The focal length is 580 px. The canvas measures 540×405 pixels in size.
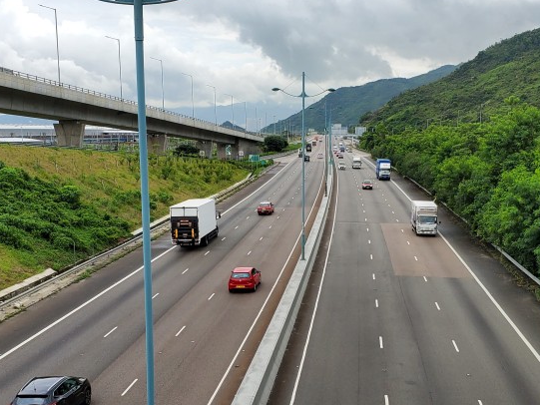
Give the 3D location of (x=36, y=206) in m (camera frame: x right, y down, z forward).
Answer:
(-17.93, 0.52, 47.35)

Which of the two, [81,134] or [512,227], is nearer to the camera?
[512,227]

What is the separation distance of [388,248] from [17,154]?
35.2 m

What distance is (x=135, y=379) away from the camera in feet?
74.7

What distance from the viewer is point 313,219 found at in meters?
60.6

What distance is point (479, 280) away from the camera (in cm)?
3765

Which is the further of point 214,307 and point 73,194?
point 73,194

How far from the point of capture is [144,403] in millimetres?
20492

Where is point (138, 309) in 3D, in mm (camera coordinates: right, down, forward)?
(-7056, 5863, 31923)

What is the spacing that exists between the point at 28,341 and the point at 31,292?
8.27m

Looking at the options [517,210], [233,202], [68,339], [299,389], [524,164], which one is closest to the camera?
[299,389]

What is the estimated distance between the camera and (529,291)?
34.9 metres

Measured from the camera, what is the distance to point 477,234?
49612mm

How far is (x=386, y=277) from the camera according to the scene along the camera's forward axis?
38.5 meters

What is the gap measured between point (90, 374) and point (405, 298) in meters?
18.2

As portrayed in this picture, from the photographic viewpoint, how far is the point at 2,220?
42304 millimetres

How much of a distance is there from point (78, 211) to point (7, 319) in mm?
20262

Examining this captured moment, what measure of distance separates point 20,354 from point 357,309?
54.4 feet

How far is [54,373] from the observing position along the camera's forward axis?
23663 millimetres

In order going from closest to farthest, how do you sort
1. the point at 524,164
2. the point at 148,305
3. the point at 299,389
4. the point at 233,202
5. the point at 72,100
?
the point at 148,305 → the point at 299,389 → the point at 524,164 → the point at 72,100 → the point at 233,202

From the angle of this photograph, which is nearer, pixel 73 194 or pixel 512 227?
pixel 512 227

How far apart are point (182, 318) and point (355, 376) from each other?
36.0 feet

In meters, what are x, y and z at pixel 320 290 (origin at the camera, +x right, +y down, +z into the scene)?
(3.16, 5.47, 35.46)
